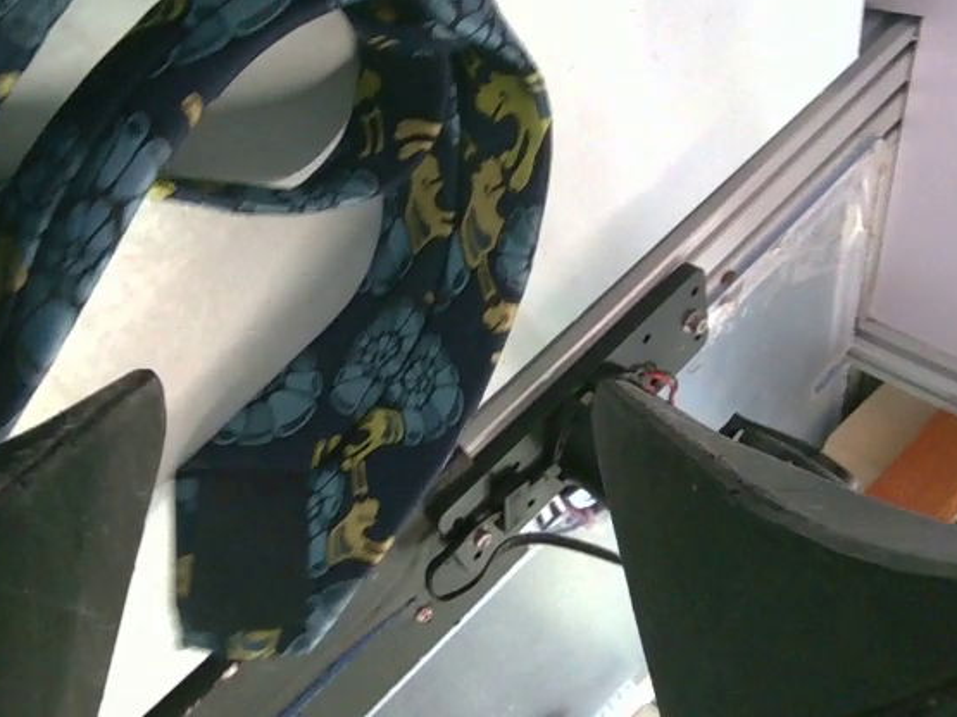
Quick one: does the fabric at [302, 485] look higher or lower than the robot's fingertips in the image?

Lower.

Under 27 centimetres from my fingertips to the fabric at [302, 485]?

Yes.

